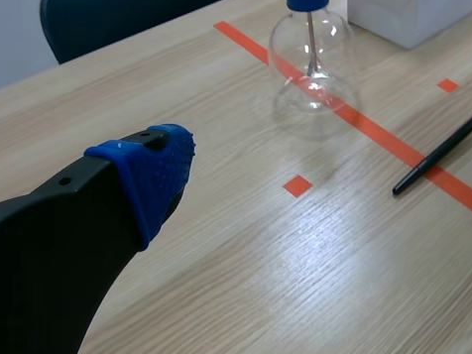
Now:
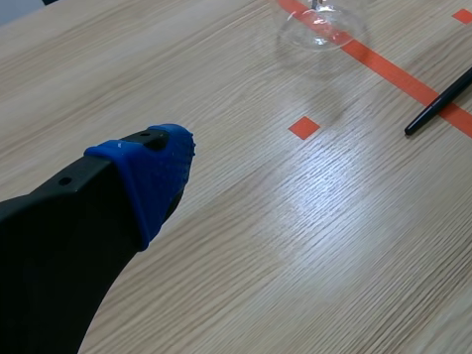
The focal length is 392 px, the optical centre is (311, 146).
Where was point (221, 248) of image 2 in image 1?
[213, 302]
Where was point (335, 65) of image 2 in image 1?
[328, 128]
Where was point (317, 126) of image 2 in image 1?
[310, 184]
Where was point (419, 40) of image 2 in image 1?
[407, 106]
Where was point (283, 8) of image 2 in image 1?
[281, 74]
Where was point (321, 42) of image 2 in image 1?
[316, 105]
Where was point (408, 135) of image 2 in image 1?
[395, 195]
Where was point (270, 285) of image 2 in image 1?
[260, 340]
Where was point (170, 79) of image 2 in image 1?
hidden
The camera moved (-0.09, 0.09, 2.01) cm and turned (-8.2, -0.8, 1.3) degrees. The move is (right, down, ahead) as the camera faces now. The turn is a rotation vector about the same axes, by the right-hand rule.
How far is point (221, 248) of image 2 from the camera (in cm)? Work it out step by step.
In image 1: (213, 302)
Lens distortion: small
With the camera's turn undone = (213, 302) rotated by (8.2, 0.8, -1.3) degrees = (226, 242)
Disparity in y = 242 - 248 = -6 px, too small to triangulate
Depth ≈ 27.4 cm
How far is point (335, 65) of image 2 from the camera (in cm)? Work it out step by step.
In image 1: (328, 128)
Lens distortion: small
With the camera's turn undone = (328, 128) rotated by (8.2, 0.8, -1.3) degrees = (333, 71)
Disparity in y = 71 - 65 = 6 px, too small to triangulate
Depth ≈ 37.4 cm
